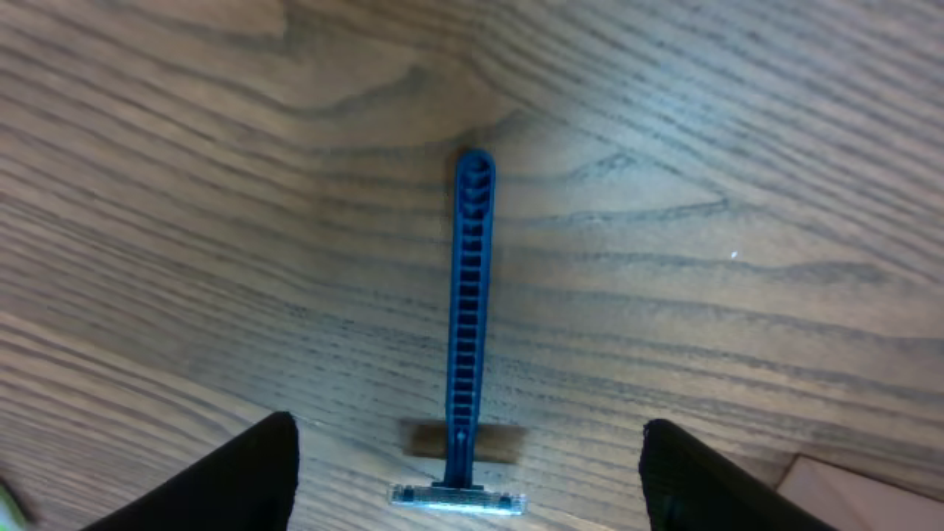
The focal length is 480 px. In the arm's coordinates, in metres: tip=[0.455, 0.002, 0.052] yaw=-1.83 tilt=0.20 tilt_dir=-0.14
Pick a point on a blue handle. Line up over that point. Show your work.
Blue handle: at (477, 164)
Spot straight below the gripper: (475, 332)
Gap right in the picture ≈ -0.001 m
Gap up in the picture ≈ 0.050 m
Picture right, in the arm's axes = (cos(yaw), sin(yaw)) = (cos(-1.83), sin(-1.83)) = (-0.256, -0.967)
Picture up, in the arm's axes = (-sin(yaw), cos(yaw)) = (0.967, -0.256)
Move = gap right · picture right + gap up · picture up = -0.001 · (-0.256, -0.967) + 0.050 · (0.967, -0.256) = (0.049, -0.012) m
New position = tip + move = (0.455, 0.002) + (0.049, -0.012) = (0.504, -0.010) m
Distance to move = √(0.049² + (-0.012)²) = 0.050 m
Already lined up (within 0.02 m)? 0.050 ≥ 0.02, so no
